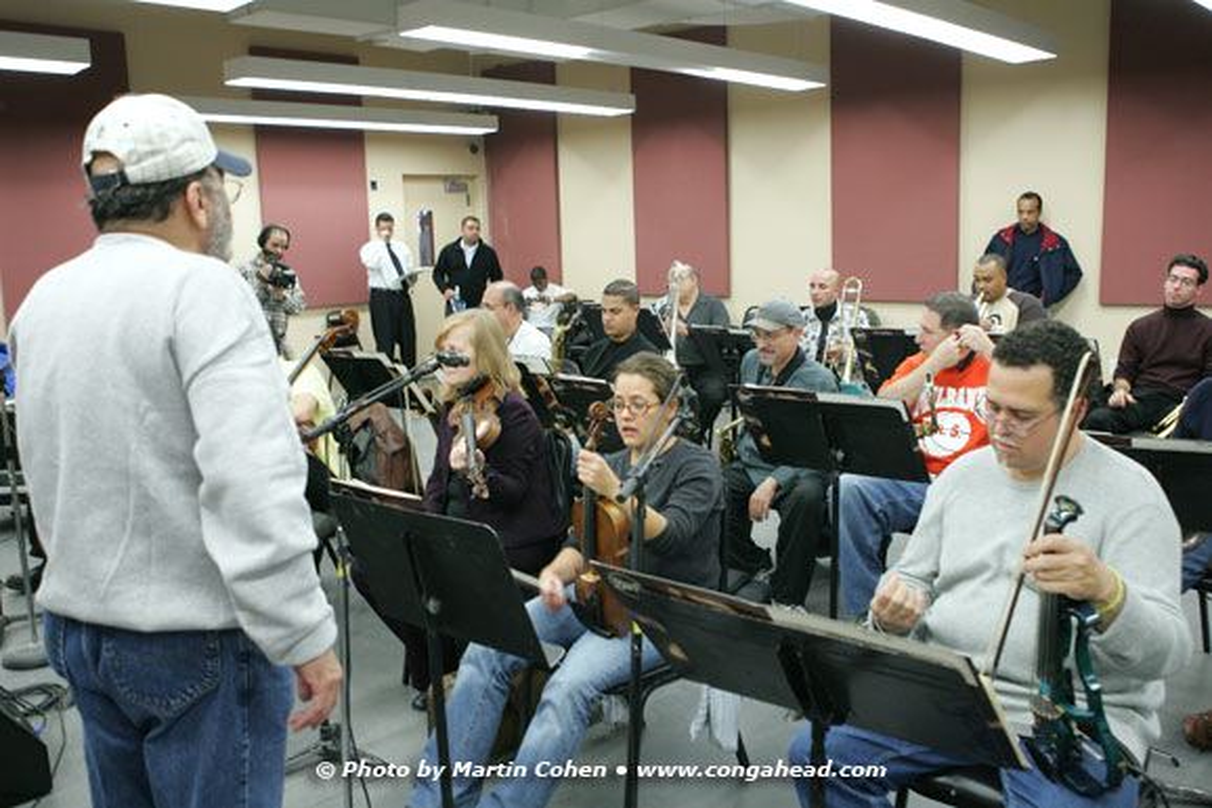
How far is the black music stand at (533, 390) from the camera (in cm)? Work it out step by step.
Opposite edges: (527, 362), (548, 428)
Real size ≈ 30.6 cm
Size in pixels = √((548 - 527)² + (428 - 362)²) = 69 px
Focal length ≈ 1010 px
Depth = focal length × real size / size in pixels = 1010 × 30.6 / 69 = 447.9 cm
